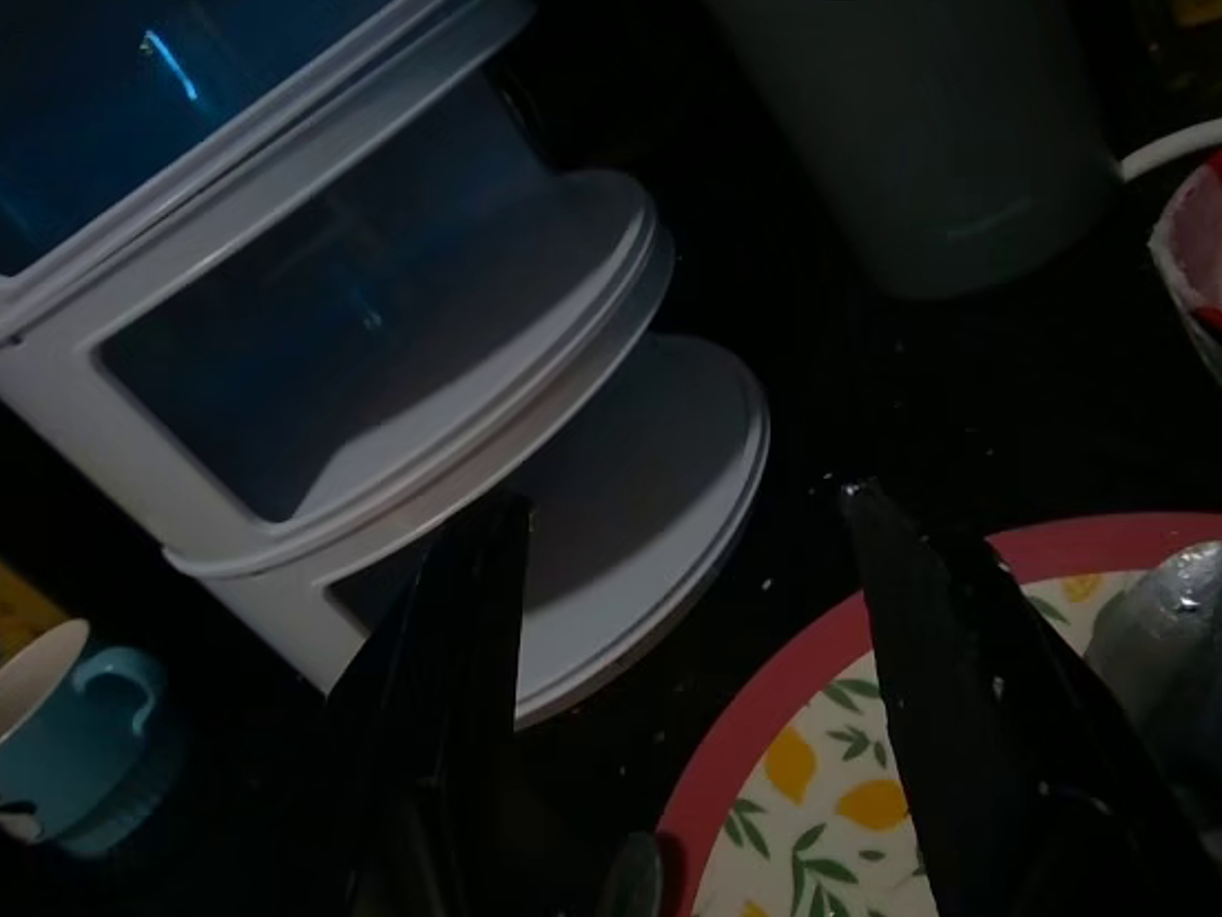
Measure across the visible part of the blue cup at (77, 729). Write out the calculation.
Physical size ≈ 9.6 cm
Endpoints: (11, 834), (130, 647)
Size in the image = √((130 − 11)² + (834 − 647)²) = 222 px
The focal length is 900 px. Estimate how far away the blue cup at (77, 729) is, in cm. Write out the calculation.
Depth = focal length × physical size ÷ size in the image = 900 × 9.6 ÷ 222 = 38.9 cm
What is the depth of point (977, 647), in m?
0.07
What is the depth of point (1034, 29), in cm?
33.1
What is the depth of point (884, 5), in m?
0.32
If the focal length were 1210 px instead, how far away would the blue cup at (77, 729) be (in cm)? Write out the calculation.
Depth = focal length × physical size ÷ size in the image = 1210 × 9.6 ÷ 222 = 52.3 cm
